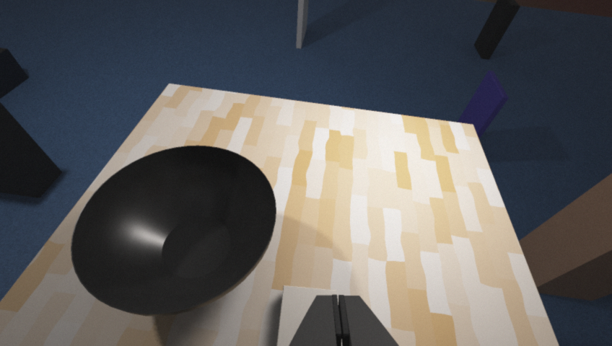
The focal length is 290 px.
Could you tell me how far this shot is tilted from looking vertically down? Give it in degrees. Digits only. 40
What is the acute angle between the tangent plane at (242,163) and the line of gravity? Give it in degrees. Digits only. 13
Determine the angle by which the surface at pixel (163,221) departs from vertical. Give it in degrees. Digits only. 53
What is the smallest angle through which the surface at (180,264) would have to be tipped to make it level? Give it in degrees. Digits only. 0
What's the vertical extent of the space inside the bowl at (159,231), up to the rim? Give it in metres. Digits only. 0.093
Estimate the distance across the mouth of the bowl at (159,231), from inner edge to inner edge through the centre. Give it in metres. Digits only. 0.239
